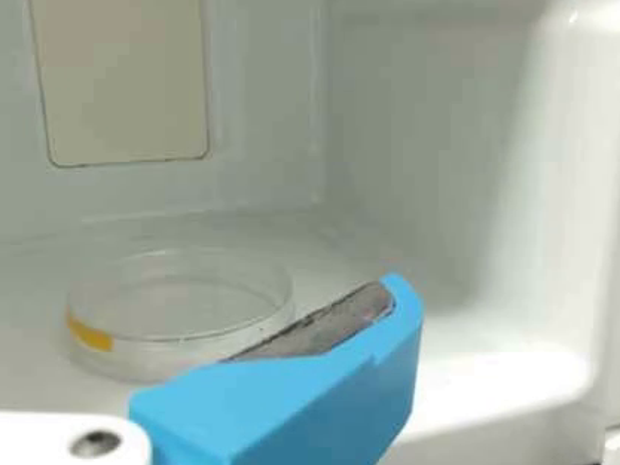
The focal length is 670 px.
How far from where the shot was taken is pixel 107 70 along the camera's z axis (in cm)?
41.0

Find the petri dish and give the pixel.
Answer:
[182,351]

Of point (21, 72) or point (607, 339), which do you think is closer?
point (607, 339)

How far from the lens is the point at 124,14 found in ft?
1.319

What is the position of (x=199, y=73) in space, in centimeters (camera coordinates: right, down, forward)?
(-7.0, -10.2, 42.4)

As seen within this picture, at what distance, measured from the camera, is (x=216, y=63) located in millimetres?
428

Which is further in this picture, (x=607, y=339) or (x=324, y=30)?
(x=324, y=30)

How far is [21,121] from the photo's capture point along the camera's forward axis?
403 millimetres

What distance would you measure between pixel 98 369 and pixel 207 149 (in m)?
0.211

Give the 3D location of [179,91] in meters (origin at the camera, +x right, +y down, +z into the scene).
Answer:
(-0.084, -0.090, 0.425)

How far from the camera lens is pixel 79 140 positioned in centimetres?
41.8

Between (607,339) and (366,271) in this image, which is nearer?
(607,339)

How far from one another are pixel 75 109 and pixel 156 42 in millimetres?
65

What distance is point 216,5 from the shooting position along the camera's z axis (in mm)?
416

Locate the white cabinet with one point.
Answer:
[472, 150]

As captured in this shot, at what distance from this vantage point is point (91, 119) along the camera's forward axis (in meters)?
0.416

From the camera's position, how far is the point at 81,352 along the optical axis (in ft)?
0.891

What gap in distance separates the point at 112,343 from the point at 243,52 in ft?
0.781

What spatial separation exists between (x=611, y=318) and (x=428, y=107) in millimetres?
145
